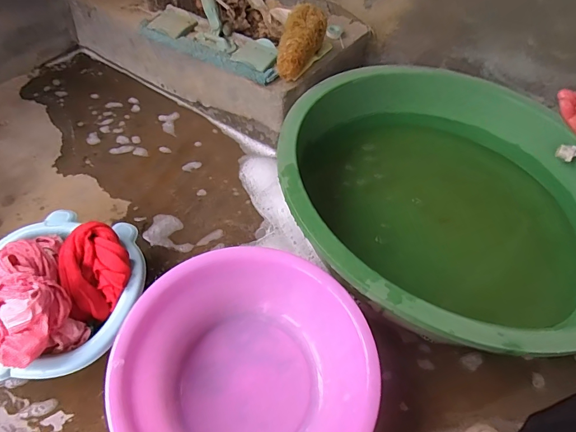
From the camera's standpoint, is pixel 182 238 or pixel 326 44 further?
pixel 326 44

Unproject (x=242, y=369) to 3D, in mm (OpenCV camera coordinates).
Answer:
(-81, 271, 685)

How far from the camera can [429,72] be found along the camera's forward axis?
1.009 m

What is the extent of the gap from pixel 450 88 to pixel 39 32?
3.918 ft

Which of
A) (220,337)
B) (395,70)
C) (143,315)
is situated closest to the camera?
(143,315)

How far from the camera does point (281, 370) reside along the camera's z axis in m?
0.682

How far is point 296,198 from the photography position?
0.685 metres

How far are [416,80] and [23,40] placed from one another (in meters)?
1.129

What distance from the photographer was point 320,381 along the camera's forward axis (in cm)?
65.4

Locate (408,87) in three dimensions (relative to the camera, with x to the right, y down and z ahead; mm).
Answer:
(320, -342, 1023)

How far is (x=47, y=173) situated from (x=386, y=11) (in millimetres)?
993

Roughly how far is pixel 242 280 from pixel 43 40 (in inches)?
40.11

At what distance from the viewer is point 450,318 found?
1.857ft

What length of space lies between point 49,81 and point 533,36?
1.321 metres

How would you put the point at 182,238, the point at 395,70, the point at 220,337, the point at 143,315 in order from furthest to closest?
the point at 395,70, the point at 182,238, the point at 220,337, the point at 143,315

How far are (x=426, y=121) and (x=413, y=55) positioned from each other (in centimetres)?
20.9

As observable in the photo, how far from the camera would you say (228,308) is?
0.724m

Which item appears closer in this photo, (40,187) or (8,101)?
(40,187)

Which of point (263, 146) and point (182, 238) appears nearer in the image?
point (182, 238)

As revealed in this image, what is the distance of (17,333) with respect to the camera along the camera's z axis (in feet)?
1.773

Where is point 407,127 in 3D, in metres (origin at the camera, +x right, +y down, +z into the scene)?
(0.329, -0.244, 1.062)

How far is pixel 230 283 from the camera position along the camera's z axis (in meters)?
0.723

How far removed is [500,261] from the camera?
0.874m
